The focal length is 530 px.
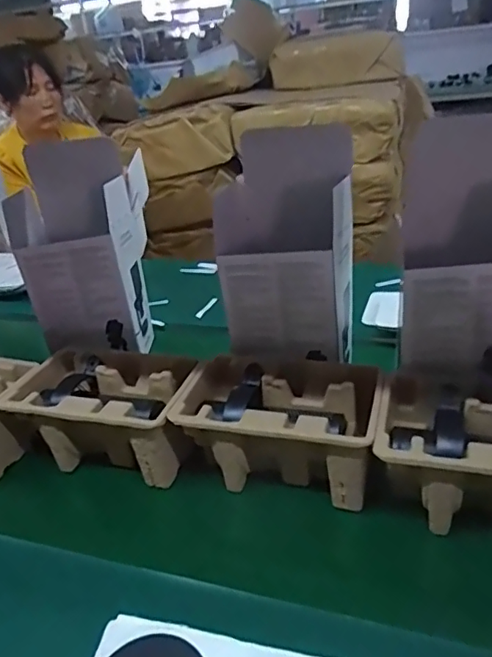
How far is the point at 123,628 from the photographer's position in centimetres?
42.9

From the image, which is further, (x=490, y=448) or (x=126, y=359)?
(x=126, y=359)

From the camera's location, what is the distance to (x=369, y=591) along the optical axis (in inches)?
24.87

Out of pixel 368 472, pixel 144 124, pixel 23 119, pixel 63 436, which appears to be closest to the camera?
pixel 368 472

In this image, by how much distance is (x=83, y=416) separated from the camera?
608mm

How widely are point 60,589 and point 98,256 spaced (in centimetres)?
46.3

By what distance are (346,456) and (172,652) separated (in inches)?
9.34

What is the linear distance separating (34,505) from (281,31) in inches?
87.33

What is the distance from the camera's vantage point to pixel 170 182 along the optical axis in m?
1.879

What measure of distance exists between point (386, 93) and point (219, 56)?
1019 millimetres

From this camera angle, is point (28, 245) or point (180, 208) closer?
point (28, 245)

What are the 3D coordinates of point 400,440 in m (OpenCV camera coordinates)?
(0.162, 0.117, 0.552)

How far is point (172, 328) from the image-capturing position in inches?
40.21

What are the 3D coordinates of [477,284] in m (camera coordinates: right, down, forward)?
(0.251, -0.048, 0.570)

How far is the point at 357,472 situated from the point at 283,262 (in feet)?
0.894

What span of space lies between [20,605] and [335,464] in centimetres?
35.4

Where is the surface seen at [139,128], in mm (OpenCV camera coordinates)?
(-369, -689, 1819)

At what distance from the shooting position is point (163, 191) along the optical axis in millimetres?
1889

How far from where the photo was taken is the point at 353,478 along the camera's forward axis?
55.2 centimetres

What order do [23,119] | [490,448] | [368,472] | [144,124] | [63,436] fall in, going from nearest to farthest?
[490,448]
[368,472]
[63,436]
[23,119]
[144,124]

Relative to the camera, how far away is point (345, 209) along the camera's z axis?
679mm

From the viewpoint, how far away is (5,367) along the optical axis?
732 mm

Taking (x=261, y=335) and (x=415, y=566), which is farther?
(x=261, y=335)
